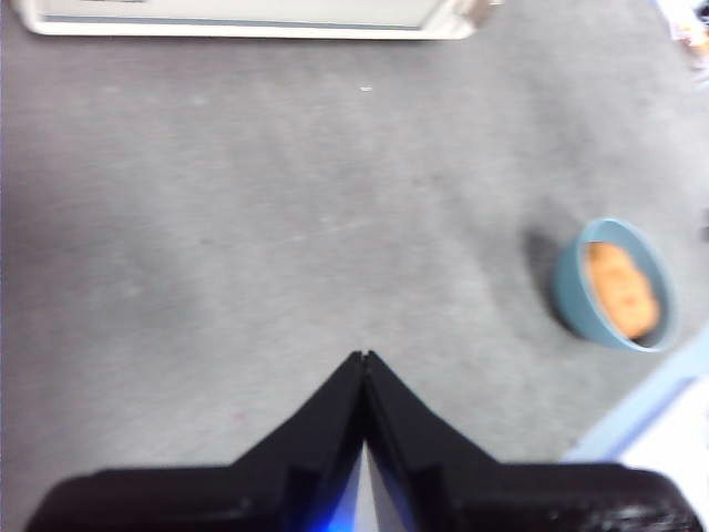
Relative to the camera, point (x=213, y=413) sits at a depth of 293 millimetres.
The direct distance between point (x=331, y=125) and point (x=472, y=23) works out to 158 millimetres.
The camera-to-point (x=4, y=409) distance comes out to 247 millimetres.
